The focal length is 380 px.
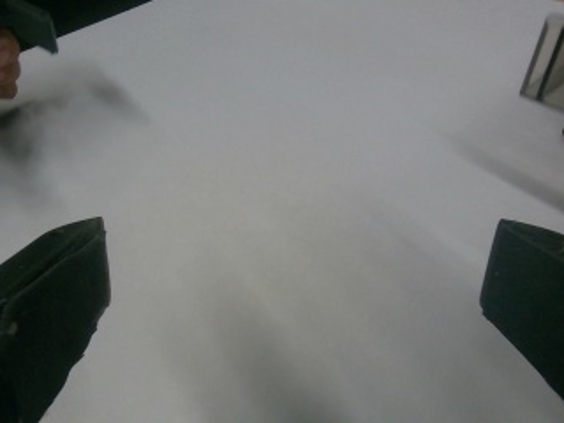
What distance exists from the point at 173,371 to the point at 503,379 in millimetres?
131

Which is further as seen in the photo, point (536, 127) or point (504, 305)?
point (536, 127)

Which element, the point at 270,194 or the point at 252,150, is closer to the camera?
the point at 270,194

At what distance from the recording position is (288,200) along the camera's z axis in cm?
22.2

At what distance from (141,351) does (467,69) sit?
0.281m

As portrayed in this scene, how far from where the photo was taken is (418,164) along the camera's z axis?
0.227 meters

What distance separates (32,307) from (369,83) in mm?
275

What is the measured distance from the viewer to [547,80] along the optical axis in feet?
0.462

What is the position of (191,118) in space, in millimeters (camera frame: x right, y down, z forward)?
(-70, -71, 289)

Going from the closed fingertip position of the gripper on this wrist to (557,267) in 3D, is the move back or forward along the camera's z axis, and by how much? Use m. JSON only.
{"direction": "back", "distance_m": 0.038}

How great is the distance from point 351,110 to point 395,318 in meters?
0.154

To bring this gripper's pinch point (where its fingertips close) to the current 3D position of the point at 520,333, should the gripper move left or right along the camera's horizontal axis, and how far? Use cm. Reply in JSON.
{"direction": "right", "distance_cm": 4.8}

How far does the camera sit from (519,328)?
3.23 inches

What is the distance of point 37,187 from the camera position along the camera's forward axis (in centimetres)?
25.9

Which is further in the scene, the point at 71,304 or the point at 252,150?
the point at 252,150

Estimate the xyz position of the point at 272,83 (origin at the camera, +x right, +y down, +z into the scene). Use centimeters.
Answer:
(-0.8, -10.3, 30.7)

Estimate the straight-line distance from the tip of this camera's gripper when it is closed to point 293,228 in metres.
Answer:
0.096

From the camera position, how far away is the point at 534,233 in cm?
8.3

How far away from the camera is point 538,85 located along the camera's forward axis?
0.144 m

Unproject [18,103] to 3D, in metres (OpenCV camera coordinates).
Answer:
(-0.251, -0.103, 0.345)

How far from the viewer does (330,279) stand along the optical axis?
7.31 inches

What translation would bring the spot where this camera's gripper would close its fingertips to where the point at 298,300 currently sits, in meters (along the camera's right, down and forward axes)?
(0.007, 0.035, 0.068)

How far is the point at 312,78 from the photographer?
30.4 centimetres

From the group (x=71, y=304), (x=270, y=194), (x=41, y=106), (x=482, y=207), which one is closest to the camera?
(x=71, y=304)

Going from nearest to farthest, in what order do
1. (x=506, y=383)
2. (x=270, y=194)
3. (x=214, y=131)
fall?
1. (x=506, y=383)
2. (x=270, y=194)
3. (x=214, y=131)

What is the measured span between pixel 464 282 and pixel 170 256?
146 millimetres
